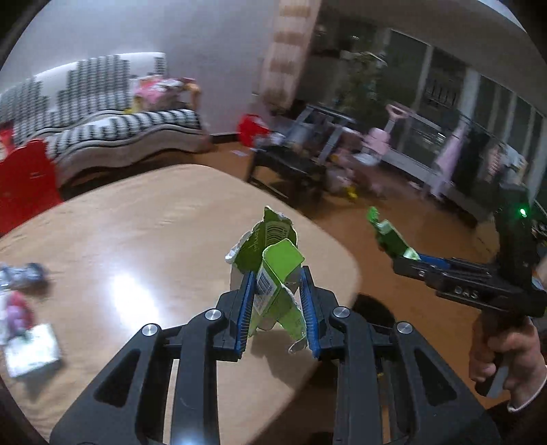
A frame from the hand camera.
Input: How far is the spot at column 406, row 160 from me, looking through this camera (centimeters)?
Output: 265.9 cm.
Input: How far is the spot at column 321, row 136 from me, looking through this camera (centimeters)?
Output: 129.3 cm.
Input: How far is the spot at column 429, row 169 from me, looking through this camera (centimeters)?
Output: 245.6 cm.
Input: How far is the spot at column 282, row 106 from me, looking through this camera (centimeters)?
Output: 217.6 cm.
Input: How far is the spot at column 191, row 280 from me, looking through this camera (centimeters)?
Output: 25.1 cm.
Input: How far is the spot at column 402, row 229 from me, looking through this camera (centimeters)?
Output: 140.5 cm.
